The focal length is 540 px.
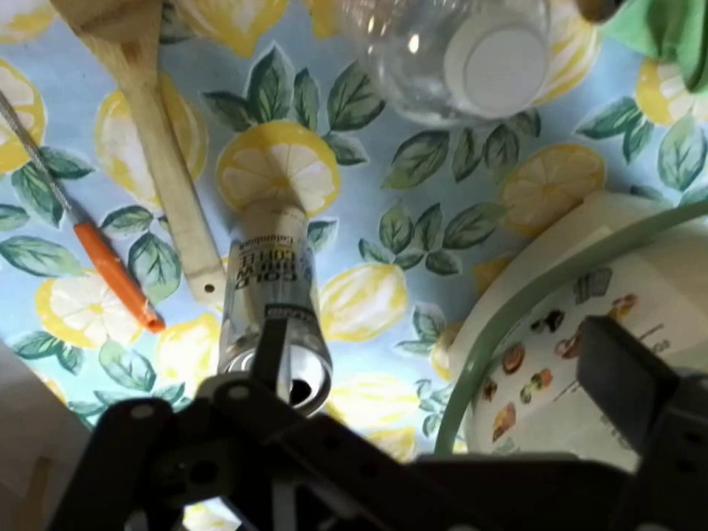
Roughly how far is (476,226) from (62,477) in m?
1.705

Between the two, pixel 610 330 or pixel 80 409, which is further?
pixel 80 409

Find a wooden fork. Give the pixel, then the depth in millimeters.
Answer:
(156, 139), 331 millimeters

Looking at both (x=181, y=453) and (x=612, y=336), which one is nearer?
(x=181, y=453)

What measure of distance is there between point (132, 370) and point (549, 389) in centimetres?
31.9

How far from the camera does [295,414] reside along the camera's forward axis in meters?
0.105

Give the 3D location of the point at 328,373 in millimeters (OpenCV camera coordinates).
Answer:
(-13, 53, 263)

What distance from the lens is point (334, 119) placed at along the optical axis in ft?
1.143

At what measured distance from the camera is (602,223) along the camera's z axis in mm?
367

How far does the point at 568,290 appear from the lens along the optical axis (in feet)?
1.149

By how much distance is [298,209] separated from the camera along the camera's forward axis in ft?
1.223

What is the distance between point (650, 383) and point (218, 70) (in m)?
0.285

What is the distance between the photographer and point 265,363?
12.7cm

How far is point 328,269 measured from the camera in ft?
1.346

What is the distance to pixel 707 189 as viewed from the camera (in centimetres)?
41.9

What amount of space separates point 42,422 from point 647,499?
5.735 feet

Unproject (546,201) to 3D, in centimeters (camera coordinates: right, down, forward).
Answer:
(14.2, -4.7, 40.5)

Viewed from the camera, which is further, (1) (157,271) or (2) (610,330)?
(1) (157,271)
